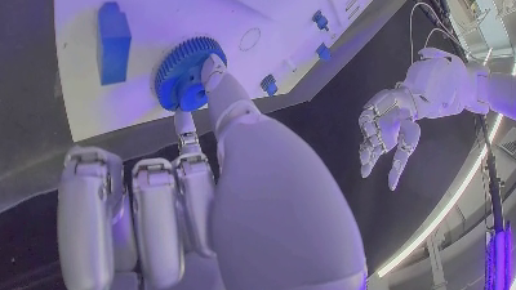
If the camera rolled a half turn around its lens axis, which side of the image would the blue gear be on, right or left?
right
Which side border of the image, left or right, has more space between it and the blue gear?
right
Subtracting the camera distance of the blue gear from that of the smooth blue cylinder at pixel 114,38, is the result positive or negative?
negative
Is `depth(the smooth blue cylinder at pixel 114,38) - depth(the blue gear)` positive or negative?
negative
